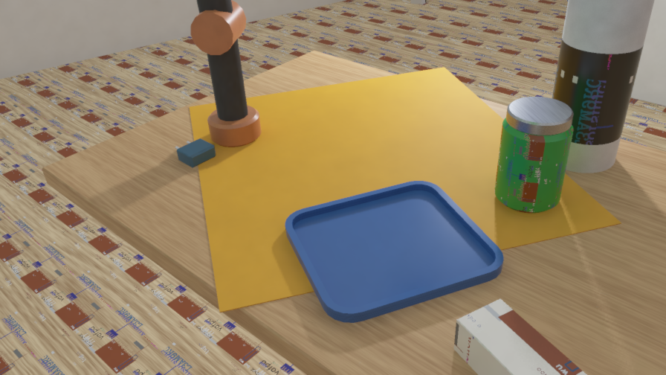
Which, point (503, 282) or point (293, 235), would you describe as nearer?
point (503, 282)

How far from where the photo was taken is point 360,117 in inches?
35.48

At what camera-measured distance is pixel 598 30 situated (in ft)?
2.13

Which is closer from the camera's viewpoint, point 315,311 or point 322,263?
point 315,311

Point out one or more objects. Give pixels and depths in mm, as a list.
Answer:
- plug (195, 152): 797 mm
- tray (389, 250): 633 mm
- jar (534, 154): 632 mm

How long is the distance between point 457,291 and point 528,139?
0.18 m

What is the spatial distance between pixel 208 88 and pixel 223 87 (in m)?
1.82

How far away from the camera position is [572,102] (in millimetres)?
705

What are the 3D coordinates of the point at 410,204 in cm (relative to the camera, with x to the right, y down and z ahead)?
(9.1, 2.0, 70.1)

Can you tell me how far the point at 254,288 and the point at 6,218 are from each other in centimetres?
152.8

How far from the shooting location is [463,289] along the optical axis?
58.2 cm

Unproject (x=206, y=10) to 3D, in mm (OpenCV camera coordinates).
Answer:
(-159, -223, 749)

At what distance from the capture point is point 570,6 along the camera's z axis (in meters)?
0.67

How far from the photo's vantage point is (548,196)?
66.2 cm

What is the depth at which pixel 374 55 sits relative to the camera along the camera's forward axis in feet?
9.14

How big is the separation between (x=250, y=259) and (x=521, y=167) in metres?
0.31

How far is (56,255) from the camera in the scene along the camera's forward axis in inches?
65.23

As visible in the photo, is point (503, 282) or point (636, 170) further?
point (636, 170)
